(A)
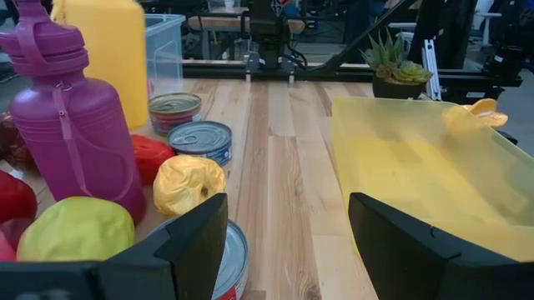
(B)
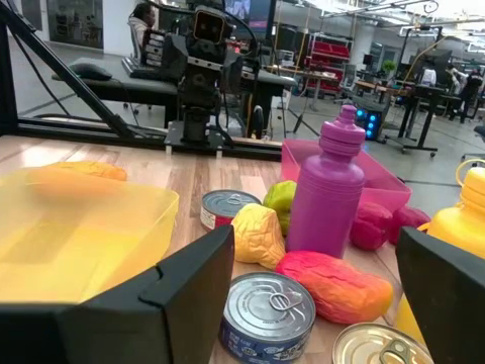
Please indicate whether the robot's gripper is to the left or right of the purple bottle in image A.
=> Right
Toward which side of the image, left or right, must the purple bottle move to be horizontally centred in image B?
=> Left
